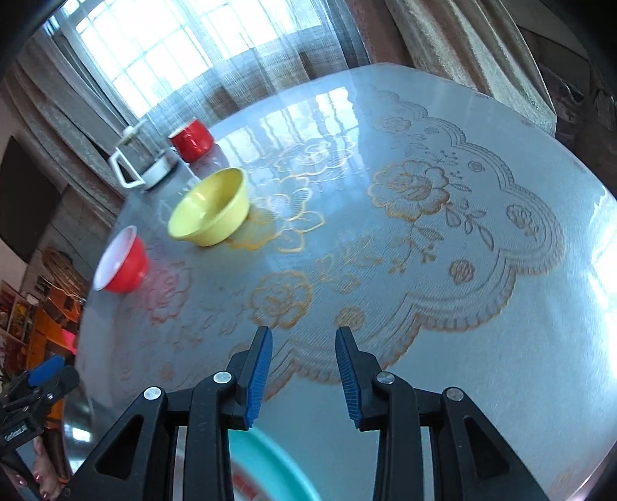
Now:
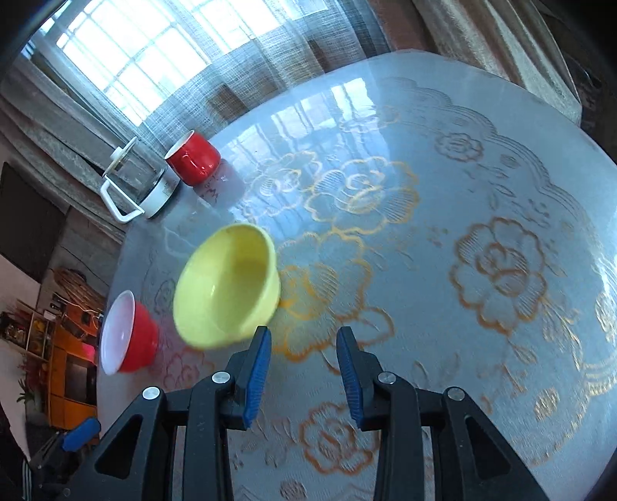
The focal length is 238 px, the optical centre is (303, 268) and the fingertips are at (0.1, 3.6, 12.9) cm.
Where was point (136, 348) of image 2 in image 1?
[126, 274]
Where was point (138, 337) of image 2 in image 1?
[130, 264]
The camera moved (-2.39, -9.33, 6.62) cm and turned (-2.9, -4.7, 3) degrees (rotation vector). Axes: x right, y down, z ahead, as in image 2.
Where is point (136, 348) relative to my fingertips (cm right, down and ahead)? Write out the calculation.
In image 1: (126, 274)
Lens distortion: too large to triangulate
Estimated depth ~ 21.1 cm
Right of the camera ~ -19.1 cm
Down from the camera ~ 9.1 cm
From the fingertips = (right, down, depth) - fingertips = (-19.1, 9.1, 21.1) - (0.1, 3.6, 12.9) = (-19.2, 5.5, 8.2) cm
Would closing now pinch that exact spot? no
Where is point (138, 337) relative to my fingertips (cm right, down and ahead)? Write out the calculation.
In image 1: (130, 264)
Lens distortion: too large to triangulate
Estimated depth ~ 21.5 cm
Right of the camera ~ -18.8 cm
Down from the camera ~ 7.8 cm
From the fingertips = (right, down, depth) - fingertips = (-18.8, 7.8, 21.5) - (0.1, 3.6, 12.9) = (-18.9, 4.2, 8.6) cm
Would closing now pinch that exact spot? no
